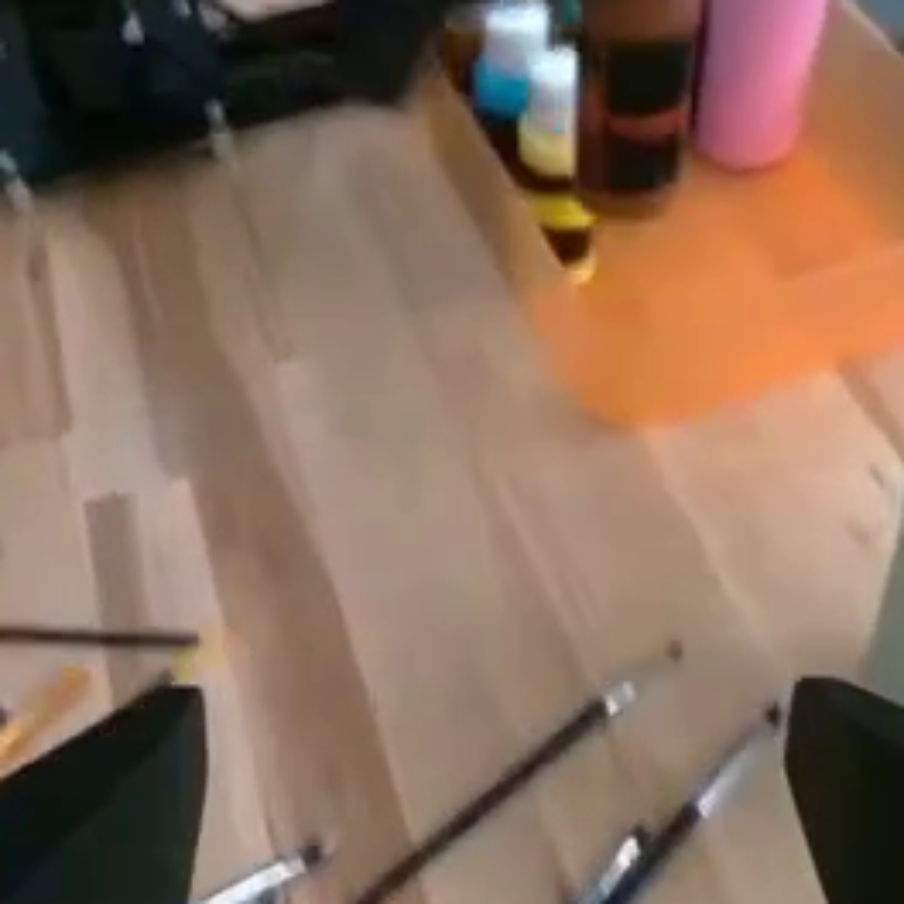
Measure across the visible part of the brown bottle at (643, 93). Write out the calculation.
True span ≈ 4.3 cm
Opposite edges: (583, 91), (689, 95)
Span in the image = √((689 - 583)² + (95 - 91)²) = 106 px
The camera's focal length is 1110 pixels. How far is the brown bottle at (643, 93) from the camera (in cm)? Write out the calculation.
Depth = focal length × true span / span in the image = 1110 × 4.3 / 106 = 45.0 cm
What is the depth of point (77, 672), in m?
0.404
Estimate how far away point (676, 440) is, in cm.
44.5
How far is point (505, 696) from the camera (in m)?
0.386
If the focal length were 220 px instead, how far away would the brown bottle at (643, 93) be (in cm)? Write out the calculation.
Depth = focal length × true span / span in the image = 220 × 4.3 / 106 = 8.9 cm
